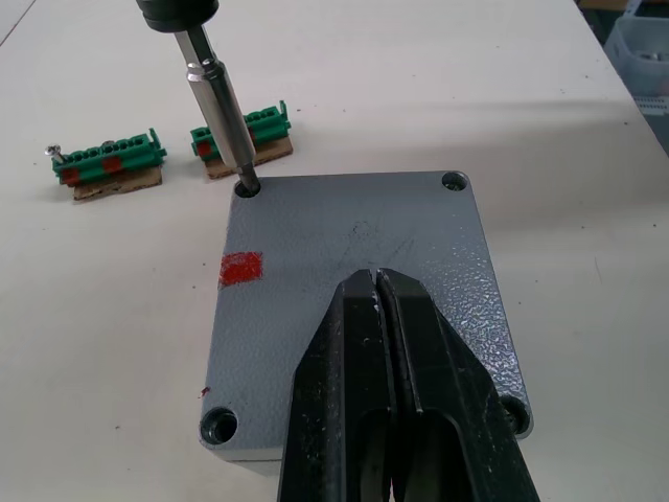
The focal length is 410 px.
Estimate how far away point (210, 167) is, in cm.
20.5
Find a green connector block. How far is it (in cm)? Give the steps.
Pixel: (133, 154)
Edges: (57, 176), (160, 145)
Apparent span = √((160 − 57)² + (176 − 145)²) = 108 px
Physical span ≈ 4.9 cm
Depth = focal length × physical span / apparent span = 410 × 4.9 / 108 = 18.6 cm
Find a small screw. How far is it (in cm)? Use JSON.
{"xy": [52, 151], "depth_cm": 18.4}
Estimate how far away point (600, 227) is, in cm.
18.3
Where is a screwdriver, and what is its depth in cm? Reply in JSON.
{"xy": [182, 18], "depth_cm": 8.2}
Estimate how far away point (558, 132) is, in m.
0.22
